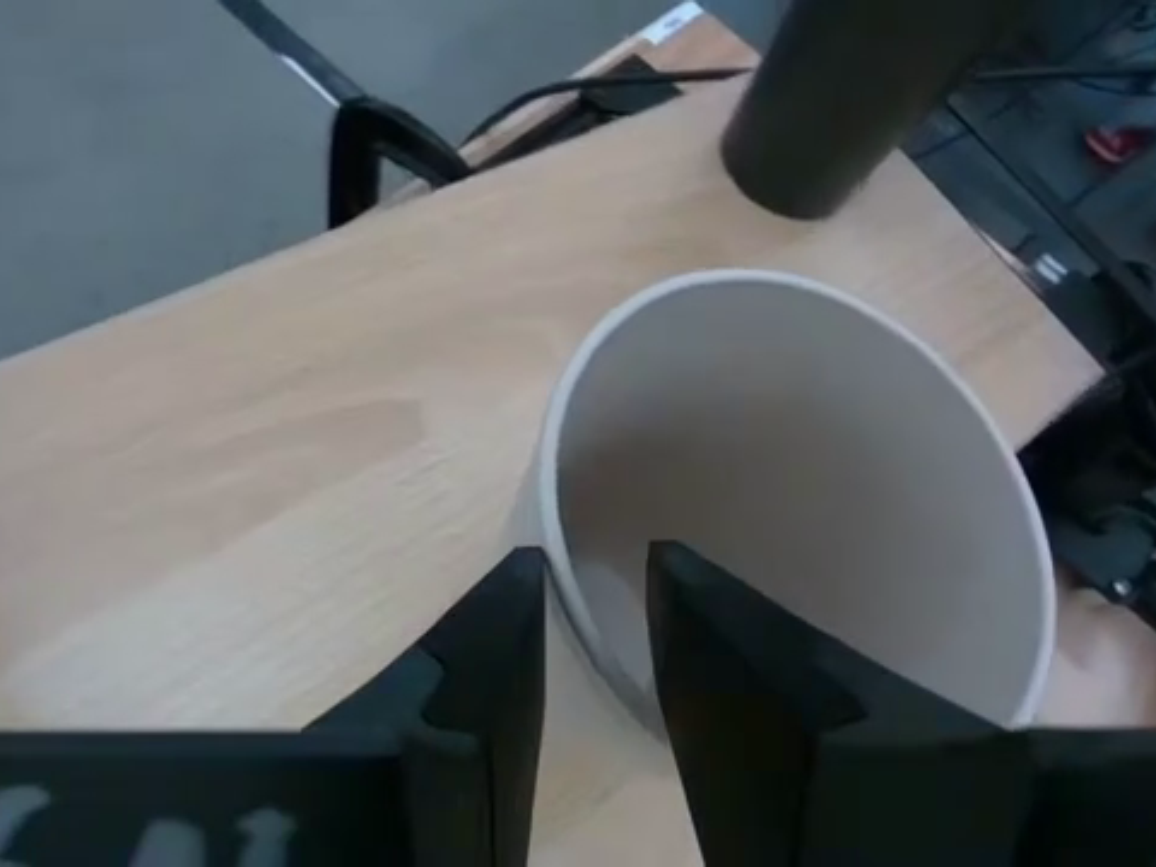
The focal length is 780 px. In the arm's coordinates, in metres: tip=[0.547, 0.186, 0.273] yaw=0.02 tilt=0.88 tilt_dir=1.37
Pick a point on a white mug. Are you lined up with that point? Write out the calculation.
White mug: pixel (767, 434)
Going straight down, the gripper lands at: (451, 714)
Offset right in the image ≈ 0.050 m
Offset up in the image ≈ 0.043 m
Image right, in the arm's axes = (cos(yaw), sin(yaw)) = (cos(0.02), sin(0.02)) = (1.000, 0.020)
Image up, in the arm's axes = (-sin(yaw), cos(yaw)) = (-0.020, 1.000)
Move = offset right × image right + offset up × image up = 0.050 × (1.000, 0.020) + 0.043 × (-0.020, 1.000) = (0.049, 0.044) m
Target = tip + move = (0.547, 0.186) + (0.049, 0.044) = (0.596, 0.230) m
Length of the move = √(0.049² + 0.044²) = 0.066 m
Lined up (within 0.02 m)? 0.066 ≥ 0.02, so no
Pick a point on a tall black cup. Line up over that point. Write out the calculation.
Tall black cup: pixel (868, 59)
Going straight down, the gripper lands at: (451, 714)
Offset right in the image ≈ 0.113 m
Offset up in the image ≈ 0.191 m
Image right, in the arm's axes = (cos(yaw), sin(yaw)) = (cos(0.02), sin(0.02)) = (1.000, 0.020)
Image up, in the arm's axes = (-sin(yaw), cos(yaw)) = (-0.020, 1.000)
Move = offset right × image right + offset up × image up = 0.113 × (1.000, 0.020) + 0.191 × (-0.020, 1.000) = (0.109, 0.193) m
Target = tip + move = (0.547, 0.186) + (0.109, 0.193) = (0.656, 0.379) m
Length of the move = √(0.109² + 0.193²) = 0.222 m
Lined up before moving (within 0.02 m)? 0.222 ≥ 0.02, so no
